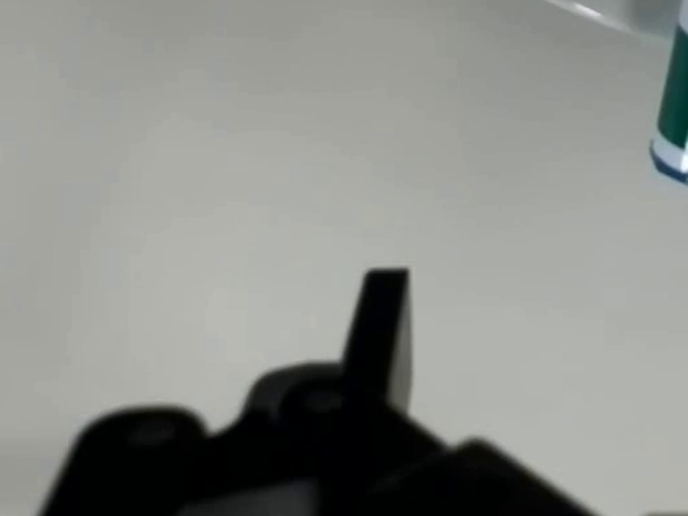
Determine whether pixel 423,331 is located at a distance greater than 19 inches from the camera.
Yes
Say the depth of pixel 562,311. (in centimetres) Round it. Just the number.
62
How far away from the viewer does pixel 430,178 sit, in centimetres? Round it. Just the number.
64
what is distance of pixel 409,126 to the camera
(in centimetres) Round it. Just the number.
64
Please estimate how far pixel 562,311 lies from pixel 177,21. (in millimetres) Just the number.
326
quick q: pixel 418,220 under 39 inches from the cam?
Yes
